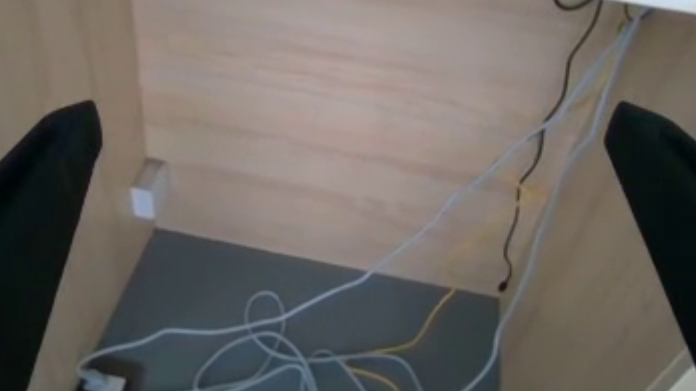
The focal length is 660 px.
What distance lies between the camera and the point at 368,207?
4.127 ft

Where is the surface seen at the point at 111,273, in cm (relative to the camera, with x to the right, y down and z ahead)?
(-43.2, 14.2, 119.5)

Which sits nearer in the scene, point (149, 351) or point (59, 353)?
point (59, 353)

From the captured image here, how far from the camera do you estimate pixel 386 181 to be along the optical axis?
47.36 inches

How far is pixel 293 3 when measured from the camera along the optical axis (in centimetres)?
96.2

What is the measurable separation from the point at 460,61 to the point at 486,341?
0.575 meters

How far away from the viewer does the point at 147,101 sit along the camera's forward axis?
1.135 metres

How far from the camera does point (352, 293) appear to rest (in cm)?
134.1

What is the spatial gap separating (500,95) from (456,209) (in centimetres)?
26.8

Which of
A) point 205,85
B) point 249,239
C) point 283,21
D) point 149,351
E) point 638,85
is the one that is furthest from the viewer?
point 249,239

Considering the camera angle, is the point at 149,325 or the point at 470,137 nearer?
the point at 470,137

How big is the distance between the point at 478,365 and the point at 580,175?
17.38 inches

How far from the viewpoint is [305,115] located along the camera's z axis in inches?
43.93

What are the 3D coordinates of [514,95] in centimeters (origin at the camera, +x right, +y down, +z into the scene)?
(25.6, -15.6, 103.4)

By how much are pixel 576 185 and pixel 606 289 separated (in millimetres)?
208

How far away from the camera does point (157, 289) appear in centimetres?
129.3

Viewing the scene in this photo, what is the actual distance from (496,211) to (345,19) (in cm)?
46.9

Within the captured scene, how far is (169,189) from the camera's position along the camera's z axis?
128.4cm

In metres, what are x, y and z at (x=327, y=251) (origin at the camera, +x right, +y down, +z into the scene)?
(-0.043, 0.113, 1.368)

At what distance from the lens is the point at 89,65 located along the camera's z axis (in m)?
0.899

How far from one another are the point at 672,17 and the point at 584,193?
0.288 meters

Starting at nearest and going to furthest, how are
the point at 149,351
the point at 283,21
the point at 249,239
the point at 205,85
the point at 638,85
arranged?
1. the point at 638,85
2. the point at 283,21
3. the point at 205,85
4. the point at 149,351
5. the point at 249,239

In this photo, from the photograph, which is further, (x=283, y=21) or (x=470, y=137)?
(x=470, y=137)
